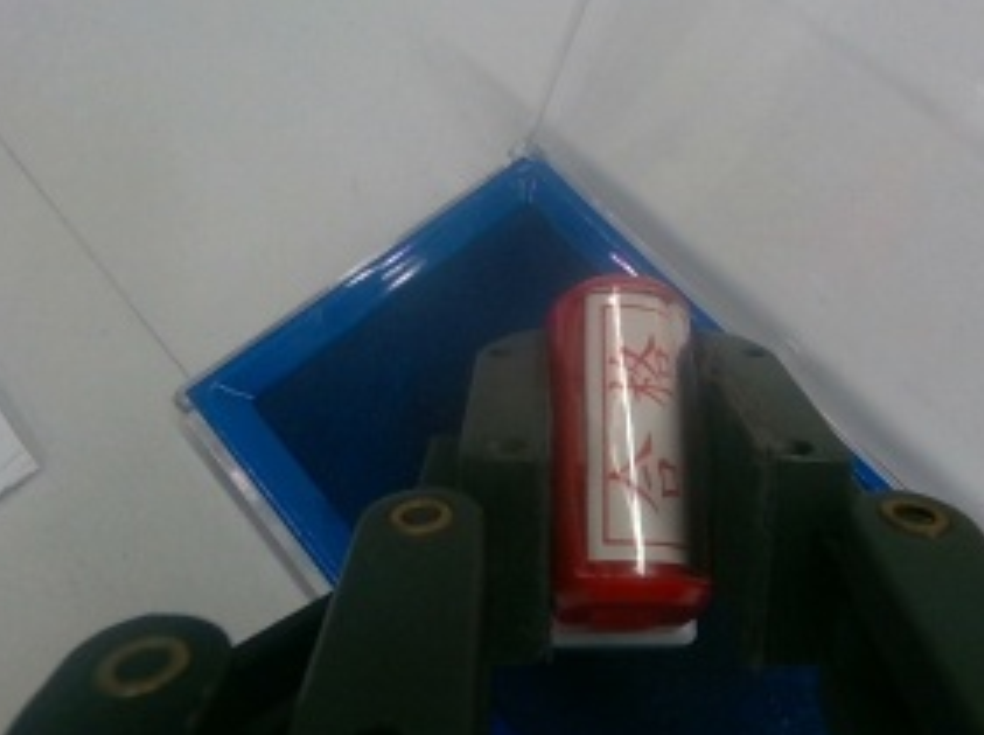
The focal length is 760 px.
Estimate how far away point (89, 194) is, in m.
0.170
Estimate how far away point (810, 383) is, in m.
0.159
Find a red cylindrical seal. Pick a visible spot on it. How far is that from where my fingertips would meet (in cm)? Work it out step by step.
Where the fingertips would meet: at (612, 400), depth ≈ 11.2 cm
Red cylindrical seal: at (628, 582), depth ≈ 8.4 cm
Forward = object depth - fingertip depth = 8.4 - 11.2 = -2.8 cm
Right of the fingertips ≈ 0.0 cm
Down from the fingertips ≈ 1.8 cm
Distance = √(forward² + right² + down²) = √((-2.8)² + 0.0² + 1.8²) = 3.3 cm
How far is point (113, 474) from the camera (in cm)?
14.4
